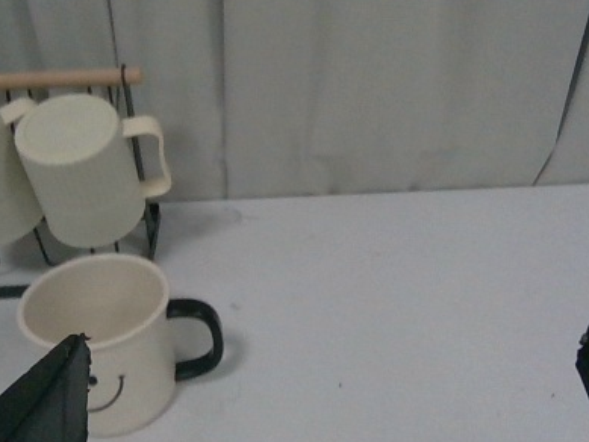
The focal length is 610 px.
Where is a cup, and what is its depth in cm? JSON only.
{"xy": [106, 297], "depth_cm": 42.6}
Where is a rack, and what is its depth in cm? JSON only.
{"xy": [117, 80], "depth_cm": 48.0}
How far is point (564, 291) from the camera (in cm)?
51.1
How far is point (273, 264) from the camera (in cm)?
55.3
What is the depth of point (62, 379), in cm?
8.7
